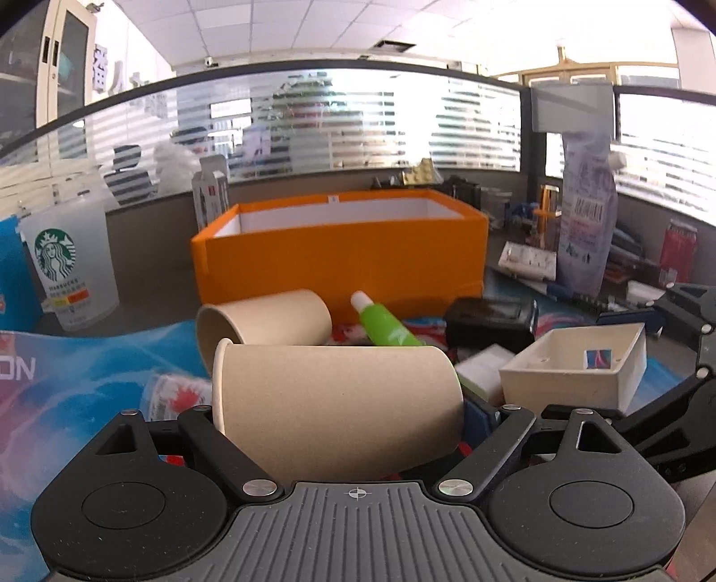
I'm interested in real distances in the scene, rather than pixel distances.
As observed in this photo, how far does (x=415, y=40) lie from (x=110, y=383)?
5.101 meters

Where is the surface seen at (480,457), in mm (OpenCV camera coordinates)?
(29, 36, 71)

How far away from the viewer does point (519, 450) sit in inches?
2.95

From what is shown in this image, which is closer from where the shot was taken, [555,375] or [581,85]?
[555,375]

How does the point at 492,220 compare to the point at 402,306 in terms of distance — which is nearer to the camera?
the point at 402,306

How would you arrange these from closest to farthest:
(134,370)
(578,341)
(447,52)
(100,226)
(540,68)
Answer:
(578,341), (134,370), (100,226), (540,68), (447,52)

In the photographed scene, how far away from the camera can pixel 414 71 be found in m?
0.517

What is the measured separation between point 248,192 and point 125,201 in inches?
9.33

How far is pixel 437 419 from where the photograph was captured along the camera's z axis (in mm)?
111

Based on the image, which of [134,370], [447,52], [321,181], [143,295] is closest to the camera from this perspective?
[134,370]

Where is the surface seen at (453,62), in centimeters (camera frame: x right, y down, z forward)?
(157.0, -407.9, 427.1)

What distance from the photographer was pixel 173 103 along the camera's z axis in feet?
1.401

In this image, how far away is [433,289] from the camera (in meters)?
0.318

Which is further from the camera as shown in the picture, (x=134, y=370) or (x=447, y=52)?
(x=447, y=52)

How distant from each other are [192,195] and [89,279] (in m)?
0.236

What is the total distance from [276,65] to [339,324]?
47.1 centimetres

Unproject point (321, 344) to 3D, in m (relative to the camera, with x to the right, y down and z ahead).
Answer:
(-0.031, 0.029, 0.274)

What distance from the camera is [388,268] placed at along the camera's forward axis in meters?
0.302

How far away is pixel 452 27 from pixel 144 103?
14.048ft

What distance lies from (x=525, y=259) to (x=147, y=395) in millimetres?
450

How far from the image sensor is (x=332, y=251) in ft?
0.949

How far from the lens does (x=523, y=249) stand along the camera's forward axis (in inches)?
17.10

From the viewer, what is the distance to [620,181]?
44.2 centimetres
